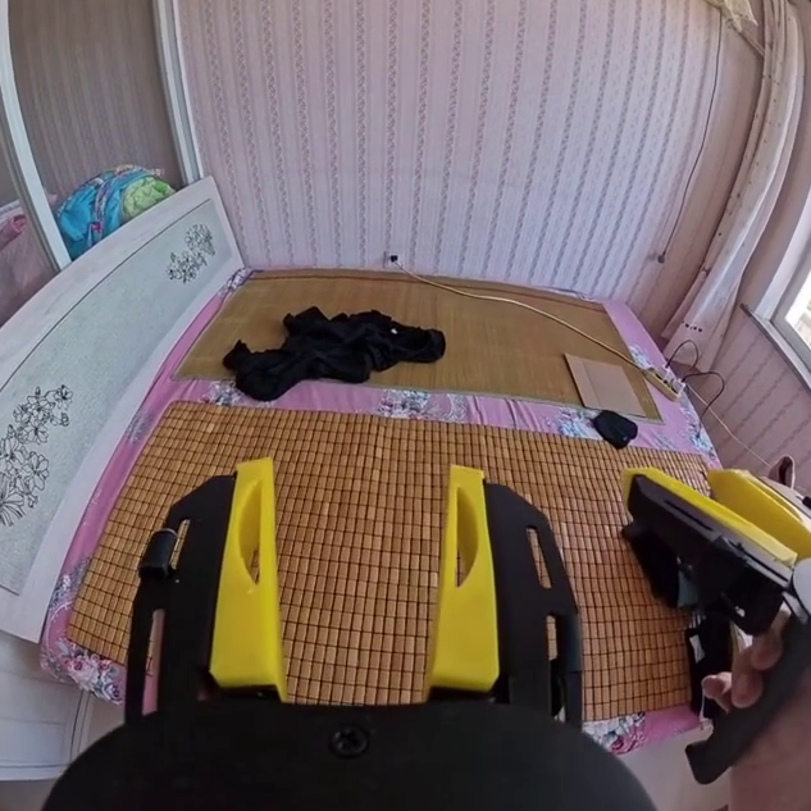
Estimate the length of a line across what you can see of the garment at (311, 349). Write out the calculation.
True size ≈ 69.0 cm
Endpoints: (225, 366), (420, 328)
Apparent size = √((420 − 225)² + (366 − 328)²) = 199 px
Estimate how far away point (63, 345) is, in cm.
73.3
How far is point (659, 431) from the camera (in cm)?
101.1
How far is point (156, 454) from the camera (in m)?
0.957
